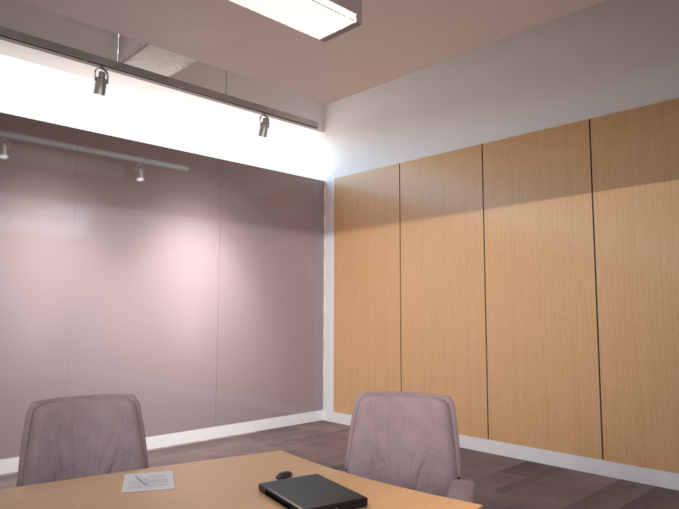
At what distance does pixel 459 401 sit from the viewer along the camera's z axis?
19.4ft

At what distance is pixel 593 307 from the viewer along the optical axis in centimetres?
503

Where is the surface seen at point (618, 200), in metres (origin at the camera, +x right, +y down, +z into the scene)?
(2.34, -0.45, 4.93)

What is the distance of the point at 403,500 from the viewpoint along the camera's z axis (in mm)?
1858

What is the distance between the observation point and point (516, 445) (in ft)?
17.9

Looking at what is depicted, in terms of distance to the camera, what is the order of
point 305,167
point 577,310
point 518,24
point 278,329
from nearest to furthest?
point 518,24 < point 577,310 < point 278,329 < point 305,167

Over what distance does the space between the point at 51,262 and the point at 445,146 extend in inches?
159

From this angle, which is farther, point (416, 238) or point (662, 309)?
point (416, 238)

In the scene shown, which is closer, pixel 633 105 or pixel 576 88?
pixel 633 105

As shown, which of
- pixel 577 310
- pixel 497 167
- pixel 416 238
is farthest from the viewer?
pixel 416 238

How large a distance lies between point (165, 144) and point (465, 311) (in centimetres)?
369

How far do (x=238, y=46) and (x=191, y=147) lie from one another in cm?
297

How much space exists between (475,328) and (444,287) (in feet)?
1.83

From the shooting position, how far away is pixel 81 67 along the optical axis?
5659mm

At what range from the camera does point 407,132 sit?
21.9 feet

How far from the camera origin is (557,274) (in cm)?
528

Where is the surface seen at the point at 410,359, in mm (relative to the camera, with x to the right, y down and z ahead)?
(770, 1145, 6408)

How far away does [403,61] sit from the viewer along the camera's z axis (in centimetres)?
412

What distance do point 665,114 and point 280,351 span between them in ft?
15.1

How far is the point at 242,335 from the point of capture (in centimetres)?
660

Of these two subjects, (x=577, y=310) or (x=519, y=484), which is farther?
(x=577, y=310)

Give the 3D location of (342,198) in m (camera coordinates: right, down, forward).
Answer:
(0.04, -0.70, 7.36)

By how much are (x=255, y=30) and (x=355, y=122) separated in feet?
12.1
